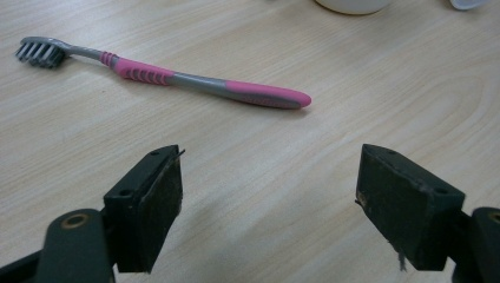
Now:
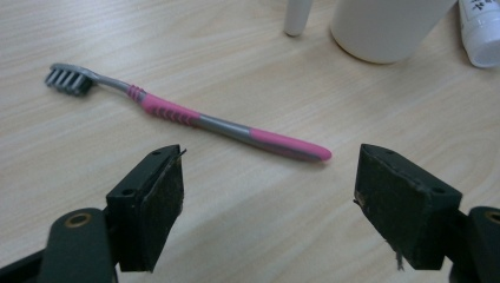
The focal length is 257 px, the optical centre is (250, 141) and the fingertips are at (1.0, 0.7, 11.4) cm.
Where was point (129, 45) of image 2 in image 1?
[102, 18]
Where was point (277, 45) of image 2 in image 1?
[253, 6]
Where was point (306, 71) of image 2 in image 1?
[282, 28]
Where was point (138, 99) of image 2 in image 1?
[111, 64]
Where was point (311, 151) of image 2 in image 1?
[290, 97]
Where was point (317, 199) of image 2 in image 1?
[299, 145]
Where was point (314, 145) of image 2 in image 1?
[292, 91]
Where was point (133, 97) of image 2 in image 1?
[107, 62]
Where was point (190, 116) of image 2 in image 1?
[163, 74]
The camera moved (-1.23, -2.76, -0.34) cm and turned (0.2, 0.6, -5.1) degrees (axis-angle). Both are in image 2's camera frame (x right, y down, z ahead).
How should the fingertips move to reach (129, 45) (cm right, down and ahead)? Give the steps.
Match in image 1: (102, 18)
Lens distortion: small
Corrected for the turn = (102, 18) rotated by (-0.2, -0.6, 5.1) degrees = (110, 6)
Shift in y = 6 - 45 = -39 px
Pixels from centre = 6 - 141 = -135 px
Depth = (focal length · move down - pixels from centre · move ahead) / shift = (257 · (-2.76) - (-135) · (-0.34)) / (-39) = (-709.32 - 45.9) / (-39) = -755.22 / (-39) = 19.4 cm
Right of the camera ≈ -9.2 cm
Down from the camera ≈ -7.4 cm
From the fingertips = (right, down, depth) - fingertips = (-9.2, -7.4, 19.4) - (1.0, 0.7, 11.4) = (-10.2, -8.1, 8.0) cm
Between the fingers? no
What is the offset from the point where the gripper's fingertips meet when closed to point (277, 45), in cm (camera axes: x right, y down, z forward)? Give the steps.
Match in image 1: (253, 6)
Lens distortion: small
Corrected for the turn = (253, 6) rotated by (-0.2, -0.6, 5.1) degrees = (262, 8)
Shift in y = 8 - 45 = -37 px
Pixels from centre = 8 - 141 = -133 px
Depth = (focal length · move down - pixels from centre · move ahead) / shift = (257 · (-2.76) - (-133) · (-0.34)) / (-37) = (-709.32 - 45.22) / (-37) = -754.54 / (-37) = 20.4 cm
Right of the camera = (x - centre x) · depth / focal length = (277 - 250) · 20.4 / 257 = 2.1 cm
Down from the camera = (y - centre y) · depth / focal length = (45 - 141) · 20.4 / 257 = -7.6 cm
From the fingertips = (right, down, depth) - fingertips = (2.1, -7.6, 20.4) - (1.0, 0.7, 11.4) = (1.1, -8.3, 9.0) cm
Between the fingers? no
